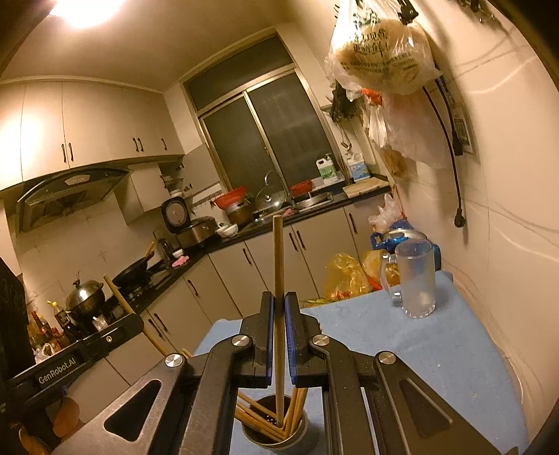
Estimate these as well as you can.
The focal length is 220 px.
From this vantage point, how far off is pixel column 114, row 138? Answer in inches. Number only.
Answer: 42.9
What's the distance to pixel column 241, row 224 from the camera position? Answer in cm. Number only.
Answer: 179.9
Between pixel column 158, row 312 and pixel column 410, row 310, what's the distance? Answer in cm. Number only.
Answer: 118.8
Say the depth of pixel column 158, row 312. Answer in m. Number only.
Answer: 1.038
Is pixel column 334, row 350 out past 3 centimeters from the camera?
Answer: yep
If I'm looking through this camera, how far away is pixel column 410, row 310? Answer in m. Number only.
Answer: 0.363
